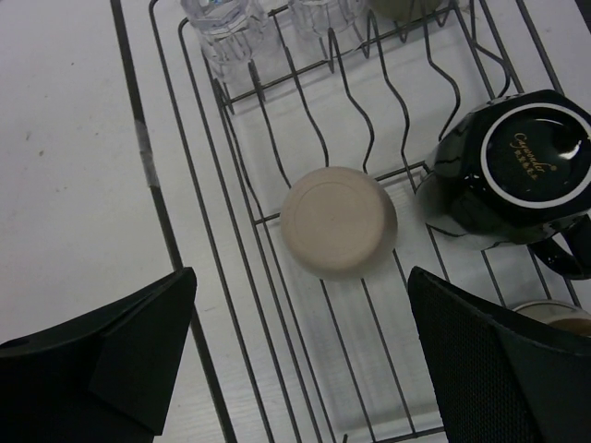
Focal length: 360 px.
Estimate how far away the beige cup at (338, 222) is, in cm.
18.2
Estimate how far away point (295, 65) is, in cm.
32.4
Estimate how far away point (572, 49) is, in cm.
27.7
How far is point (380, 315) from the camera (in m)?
0.296
